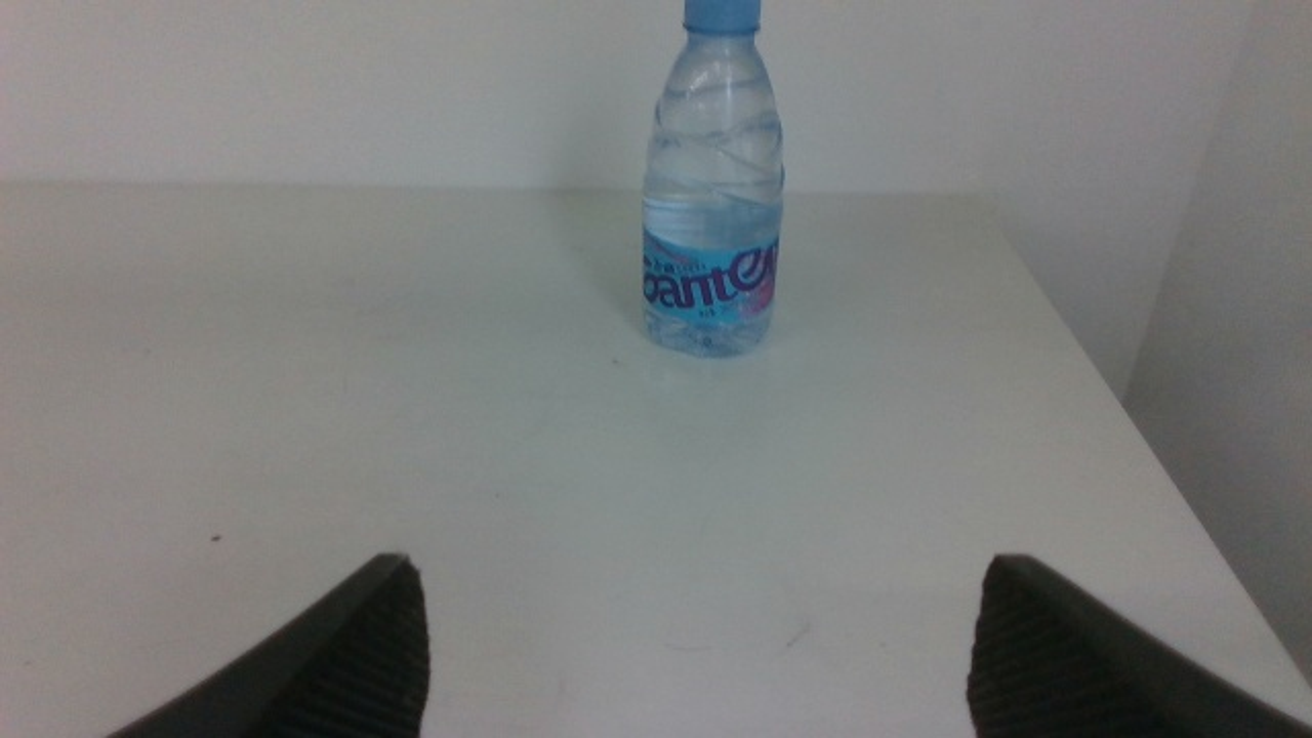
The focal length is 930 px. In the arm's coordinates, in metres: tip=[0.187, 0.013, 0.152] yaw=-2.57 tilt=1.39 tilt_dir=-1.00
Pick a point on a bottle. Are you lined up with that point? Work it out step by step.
Bottle: at (712, 183)
Spot straight below the gripper: below the image
Offset right in the image: about 0.017 m
Offset up in the image: about 0.308 m
Image right, in the arm's axes = (cos(yaw), sin(yaw)) = (cos(-2.57), sin(-2.57)) = (-0.841, -0.541)
Image up, in the arm's axes = (-sin(yaw), cos(yaw)) = (0.541, -0.841)
Move = offset right * image right + offset up * image up = 0.017 * (-0.841, -0.541) + 0.308 * (0.541, -0.841) = (0.152, -0.268) m
Target = tip + move = (0.187, 0.013) + (0.152, -0.268) = (0.339, -0.255) m
Length of the move = sqrt(0.152^2 + (-0.268)^2) = 0.308 m
Lined up (within 0.02 m)? 0.308 >= 0.02, so no
